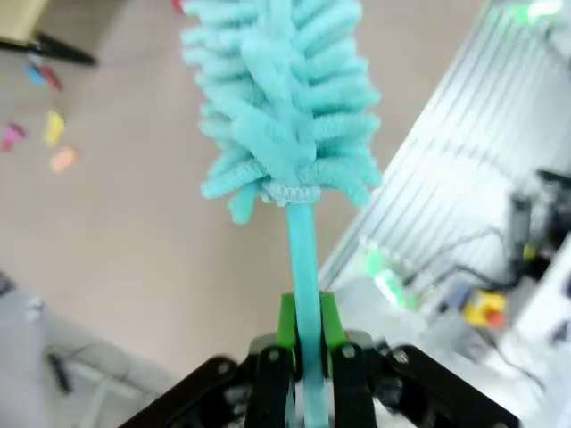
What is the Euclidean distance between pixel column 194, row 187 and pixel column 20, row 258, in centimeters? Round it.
Approx. 33 cm.

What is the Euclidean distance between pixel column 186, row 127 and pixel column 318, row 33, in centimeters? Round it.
Approx. 30 cm.

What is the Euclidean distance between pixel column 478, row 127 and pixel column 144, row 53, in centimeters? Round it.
Approx. 59 cm.

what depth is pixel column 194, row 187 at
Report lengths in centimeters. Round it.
Approx. 39 cm.

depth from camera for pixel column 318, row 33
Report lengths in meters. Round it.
Approx. 0.10 m.

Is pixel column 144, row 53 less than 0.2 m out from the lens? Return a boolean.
False

